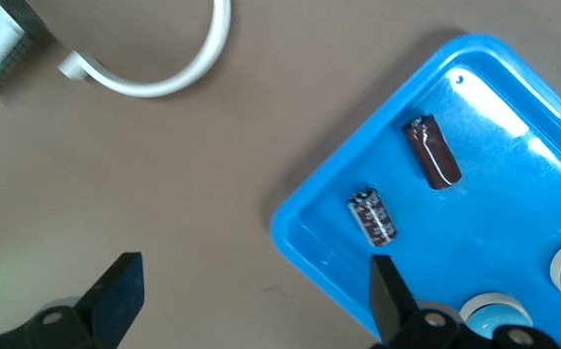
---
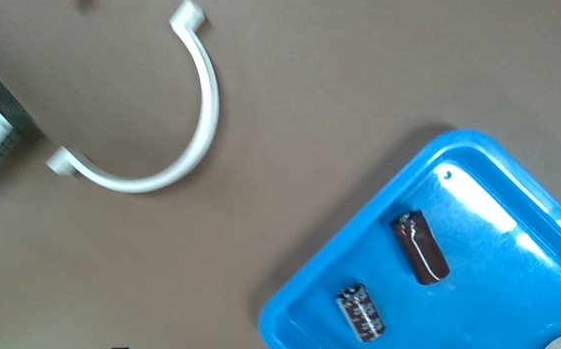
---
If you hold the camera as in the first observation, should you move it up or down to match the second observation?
up

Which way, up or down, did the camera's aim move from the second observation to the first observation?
down

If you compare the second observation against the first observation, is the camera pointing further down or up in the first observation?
down

